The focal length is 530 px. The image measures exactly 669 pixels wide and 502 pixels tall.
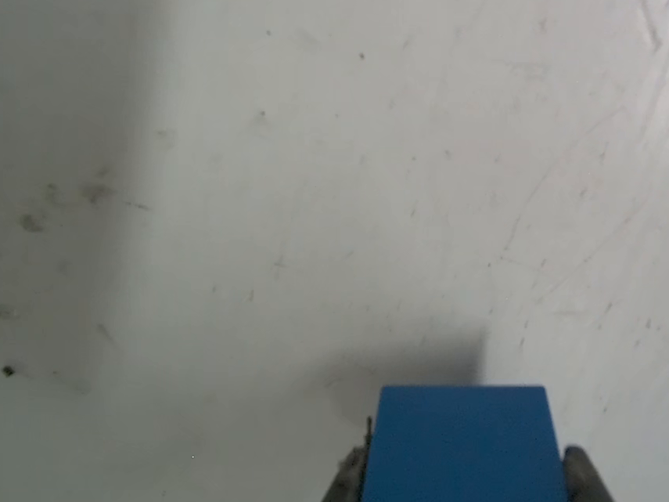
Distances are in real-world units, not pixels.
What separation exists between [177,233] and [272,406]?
44mm

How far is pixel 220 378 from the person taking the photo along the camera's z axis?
0.134 metres

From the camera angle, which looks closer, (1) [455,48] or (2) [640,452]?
(1) [455,48]

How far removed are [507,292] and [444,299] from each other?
0.014m

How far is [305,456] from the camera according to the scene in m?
0.140

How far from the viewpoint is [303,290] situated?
0.394 ft

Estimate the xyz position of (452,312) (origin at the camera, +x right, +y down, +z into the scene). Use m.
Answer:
(0.026, 0.013, 0.116)

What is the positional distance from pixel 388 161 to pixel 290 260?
1.15 inches

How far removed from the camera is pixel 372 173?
10.6cm

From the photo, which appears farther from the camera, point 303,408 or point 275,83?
point 303,408

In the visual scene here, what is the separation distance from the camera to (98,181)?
118 mm

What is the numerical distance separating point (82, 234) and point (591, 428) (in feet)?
0.393

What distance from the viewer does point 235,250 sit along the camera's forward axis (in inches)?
4.68

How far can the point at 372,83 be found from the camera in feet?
0.322

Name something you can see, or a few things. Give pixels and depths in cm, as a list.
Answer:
- small blue brick [462, 494]: 8.0 cm
- table [622, 39]: 8.5 cm

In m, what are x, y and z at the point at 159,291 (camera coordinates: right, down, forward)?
(-0.035, 0.007, 0.126)

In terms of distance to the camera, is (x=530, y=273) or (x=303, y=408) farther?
(x=303, y=408)

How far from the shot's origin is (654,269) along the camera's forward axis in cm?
10.2
